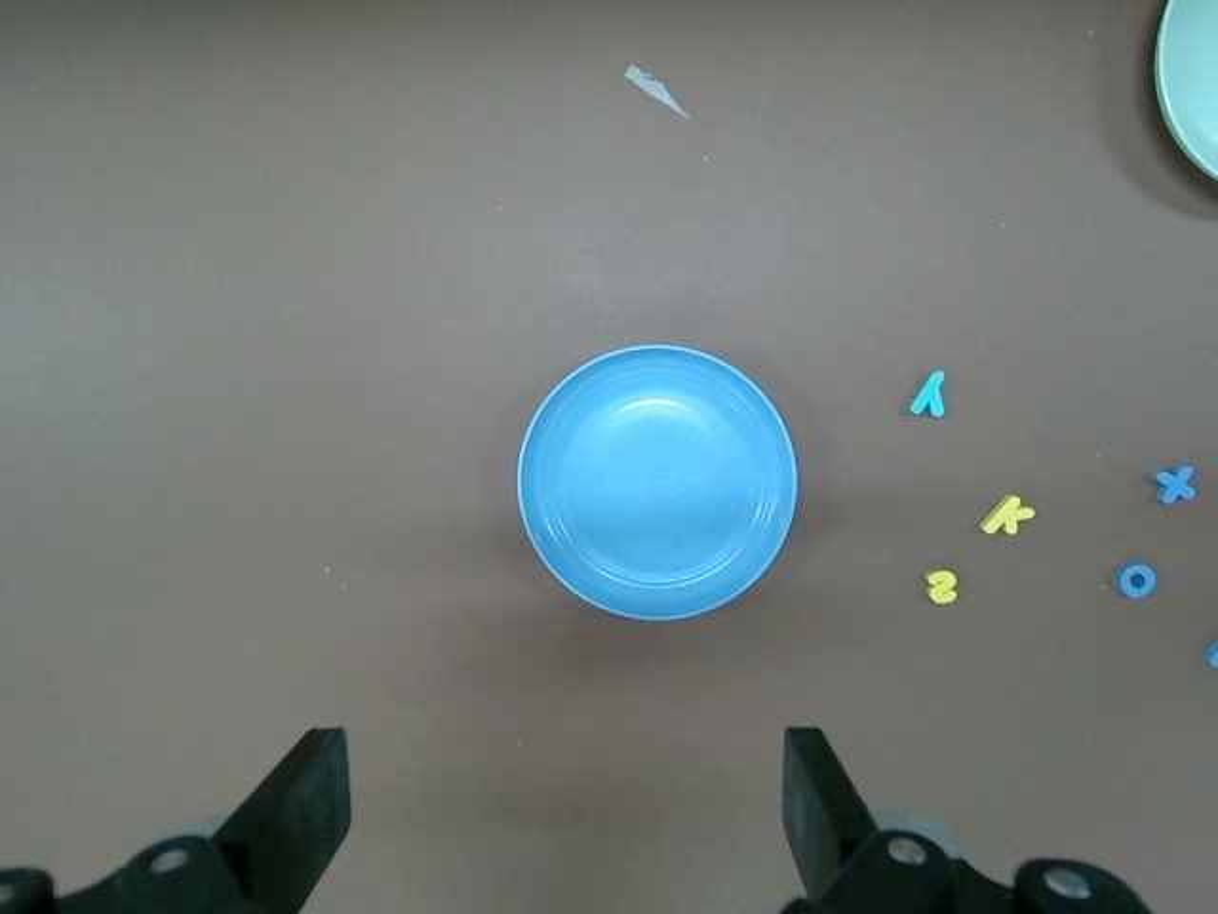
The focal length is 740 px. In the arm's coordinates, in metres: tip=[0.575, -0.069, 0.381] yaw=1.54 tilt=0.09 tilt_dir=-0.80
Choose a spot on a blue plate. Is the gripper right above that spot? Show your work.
Blue plate: at (657, 457)
Spot straight below the gripper: (634, 469)
Offset right in the image ≈ 0.018 m
Offset up in the image ≈ 0.008 m
Image right, in the arm's axes = (cos(yaw), sin(yaw)) = (cos(1.54), sin(1.54)) = (0.031, 1.000)
Image up, in the arm's axes = (-sin(yaw), cos(yaw)) = (-1.000, 0.031)
Move = offset right × image right + offset up × image up = 0.018 × (0.031, 1.000) + 0.008 × (-1.000, 0.031) = (-0.007, 0.018) m
Goal = tip + move = (0.575, -0.069) + (-0.007, 0.018) = (0.568, -0.051) m
Length of the move = √((-0.007)² + 0.018²) = 0.019 m
Lined up (within 0.02 m)? 0.019 < 0.02, so yes
